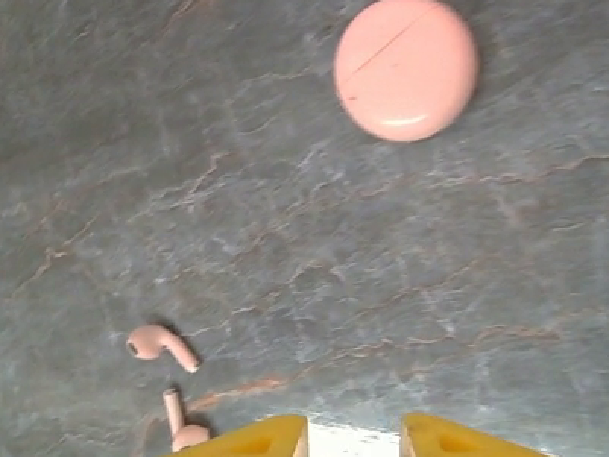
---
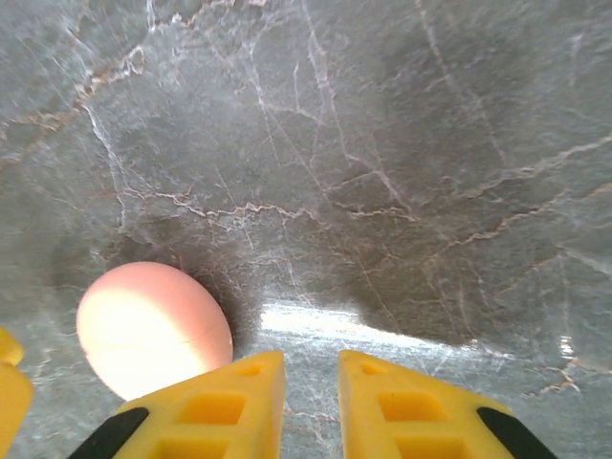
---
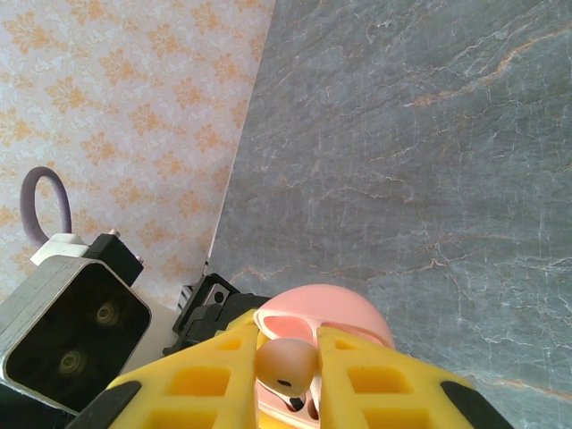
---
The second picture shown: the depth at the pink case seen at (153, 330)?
10 cm.

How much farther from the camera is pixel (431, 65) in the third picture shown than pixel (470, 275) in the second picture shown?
26 cm.

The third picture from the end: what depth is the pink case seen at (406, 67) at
19 cm.

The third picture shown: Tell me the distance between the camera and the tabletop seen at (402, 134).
37 cm.

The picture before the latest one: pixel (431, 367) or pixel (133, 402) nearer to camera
Pixel (133, 402).

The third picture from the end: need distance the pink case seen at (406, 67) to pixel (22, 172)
21 cm.

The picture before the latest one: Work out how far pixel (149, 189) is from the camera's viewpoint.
11 cm.

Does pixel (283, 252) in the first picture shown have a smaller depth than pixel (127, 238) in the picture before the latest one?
No.

